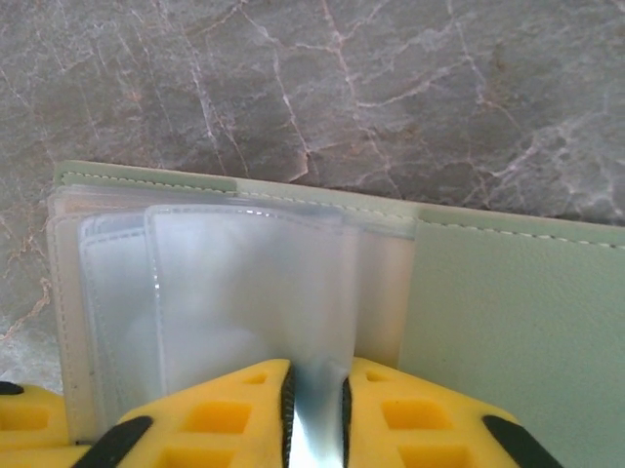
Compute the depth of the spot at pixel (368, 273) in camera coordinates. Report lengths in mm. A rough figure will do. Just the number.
81
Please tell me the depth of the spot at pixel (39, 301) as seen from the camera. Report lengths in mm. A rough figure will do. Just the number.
133
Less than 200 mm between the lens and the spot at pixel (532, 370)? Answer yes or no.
Yes
